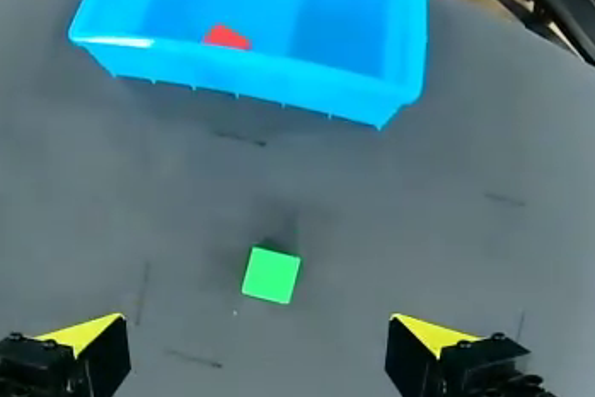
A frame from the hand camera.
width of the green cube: 3 cm
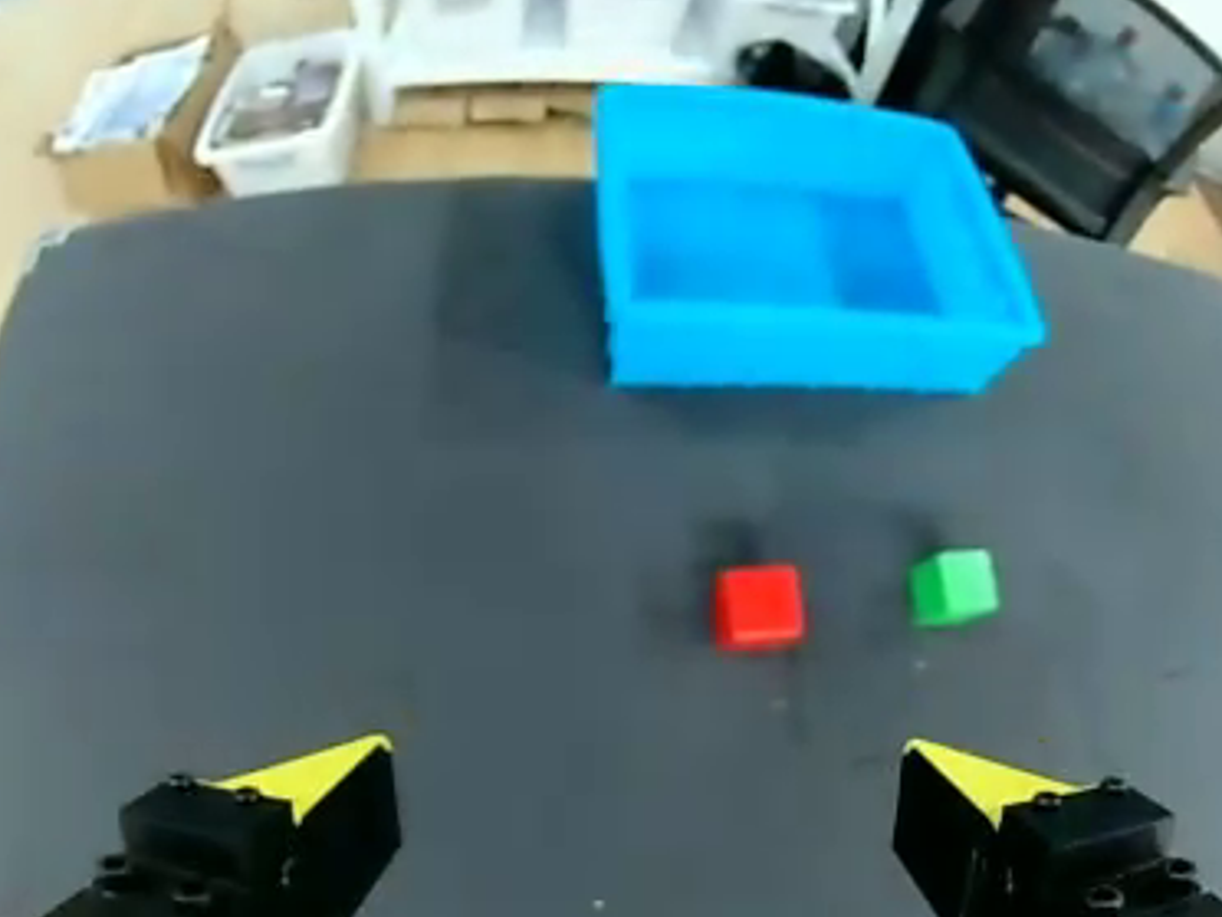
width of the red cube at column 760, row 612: 4 cm
